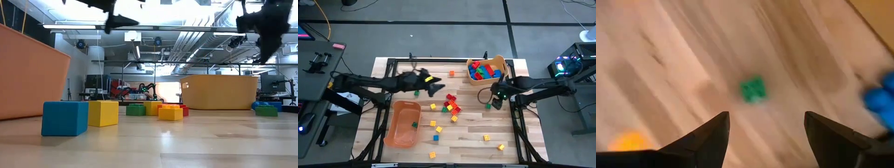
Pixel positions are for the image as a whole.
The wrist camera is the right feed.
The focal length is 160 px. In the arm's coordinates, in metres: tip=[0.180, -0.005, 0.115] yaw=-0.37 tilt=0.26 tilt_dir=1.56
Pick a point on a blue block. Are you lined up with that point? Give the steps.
Blue block: pixel (890, 100)
Where the gripper would land: (769, 92)
Gap right in the picture: about 0.149 m
Gap up in the picture: about -0.005 m
Picture right, in the arm's axes = (cos(yaw), sin(yaw)) = (cos(-0.37), sin(-0.37)) = (0.932, -0.362)
Picture up, in the arm's axes = (-sin(yaw), cos(yaw)) = (0.362, 0.932)
Move = gap right * picture right + gap up * picture up = 0.149 * (0.932, -0.362) + (-0.005) * (0.362, 0.932) = (0.137, -0.059) m
New position = tip + move = (0.180, -0.005) + (0.137, -0.059) = (0.317, -0.064) m
Distance to move = sqrt(0.137^2 + (-0.059)^2) = 0.149 m
Lined up (within 0.02 m)? 0.149 >= 0.02, so no
